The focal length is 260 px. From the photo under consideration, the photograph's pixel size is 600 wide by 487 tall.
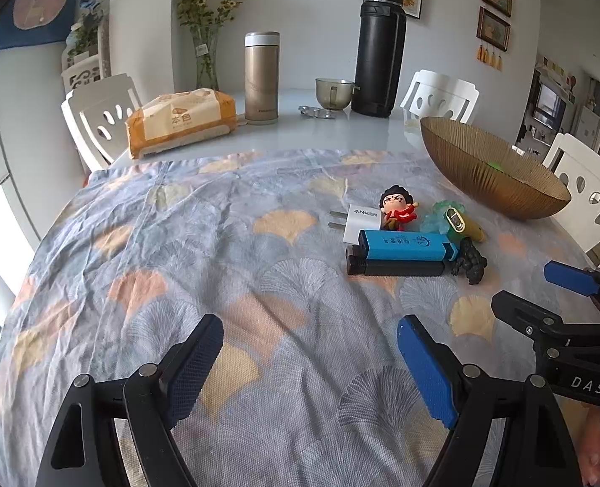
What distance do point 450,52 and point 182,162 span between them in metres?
1.27

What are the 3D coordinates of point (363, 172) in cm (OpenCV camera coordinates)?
(8.1, -9.2, 31.9)

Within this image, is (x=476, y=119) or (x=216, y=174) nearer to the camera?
(x=216, y=174)

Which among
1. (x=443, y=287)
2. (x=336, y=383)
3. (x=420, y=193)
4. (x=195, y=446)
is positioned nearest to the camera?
(x=195, y=446)

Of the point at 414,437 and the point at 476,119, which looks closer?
the point at 414,437

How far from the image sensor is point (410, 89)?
2.757 feet

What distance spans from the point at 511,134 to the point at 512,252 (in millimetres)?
1591

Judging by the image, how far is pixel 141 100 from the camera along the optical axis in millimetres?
656

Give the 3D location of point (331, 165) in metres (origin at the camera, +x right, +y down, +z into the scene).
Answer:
(0.041, -0.104, 0.330)

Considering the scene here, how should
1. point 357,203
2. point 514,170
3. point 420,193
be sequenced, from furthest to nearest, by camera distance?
1. point 514,170
2. point 420,193
3. point 357,203

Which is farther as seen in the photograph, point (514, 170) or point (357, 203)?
point (514, 170)

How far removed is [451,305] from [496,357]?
0.06 m

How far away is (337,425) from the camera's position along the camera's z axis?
10.9cm

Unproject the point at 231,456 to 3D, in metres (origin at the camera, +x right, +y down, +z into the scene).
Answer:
(-0.035, 0.106, 0.093)

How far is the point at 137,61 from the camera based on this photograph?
0.56 m

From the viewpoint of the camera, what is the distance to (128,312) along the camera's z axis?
15.0 centimetres

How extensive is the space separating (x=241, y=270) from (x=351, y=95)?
59.5 cm

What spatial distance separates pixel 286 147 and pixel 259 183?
0.12 meters

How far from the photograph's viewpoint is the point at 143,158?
1.157 feet

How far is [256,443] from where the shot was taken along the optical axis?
0.327 ft

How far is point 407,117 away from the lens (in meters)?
0.66

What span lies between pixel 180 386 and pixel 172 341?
0.08 m

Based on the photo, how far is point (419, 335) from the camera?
3.64 inches
